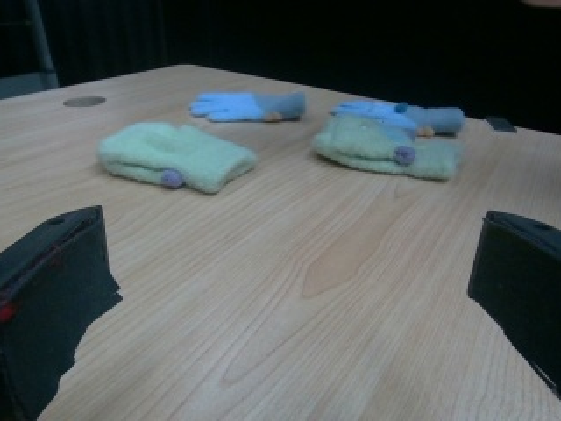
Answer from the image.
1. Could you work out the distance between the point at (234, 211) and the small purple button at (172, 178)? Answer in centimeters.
About 5.5 centimeters apart.
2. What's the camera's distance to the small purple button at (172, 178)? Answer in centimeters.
It's about 27.0 centimeters away.
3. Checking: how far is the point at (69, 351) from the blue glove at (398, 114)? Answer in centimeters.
The distance is about 40.6 centimeters.
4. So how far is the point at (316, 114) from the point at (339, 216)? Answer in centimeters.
I'd say 21.7 centimeters.
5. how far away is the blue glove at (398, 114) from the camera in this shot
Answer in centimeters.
Approximately 41.8 centimeters.
